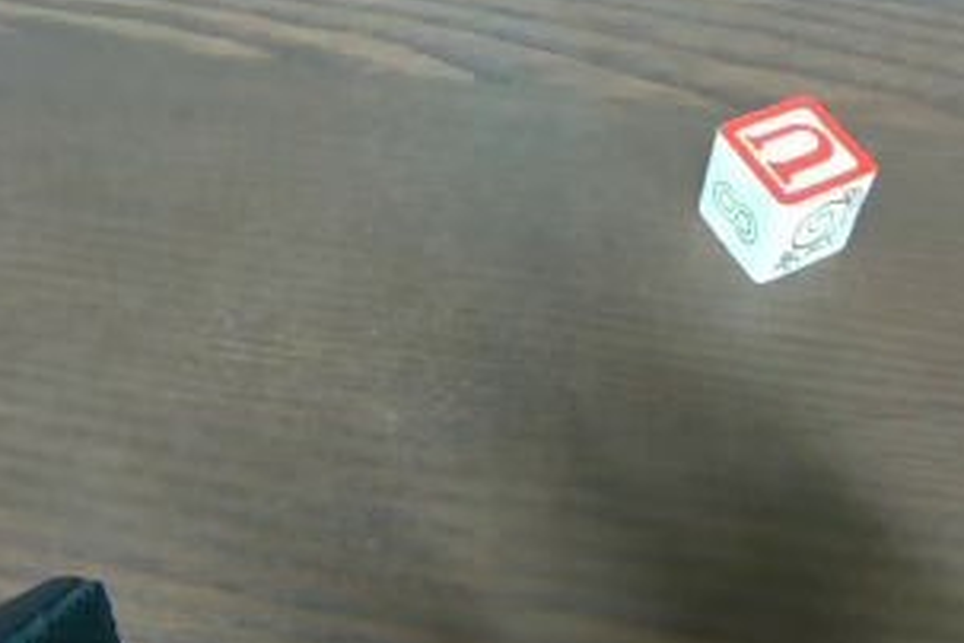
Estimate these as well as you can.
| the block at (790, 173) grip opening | 1.6 inches |
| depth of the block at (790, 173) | 9.9 inches |
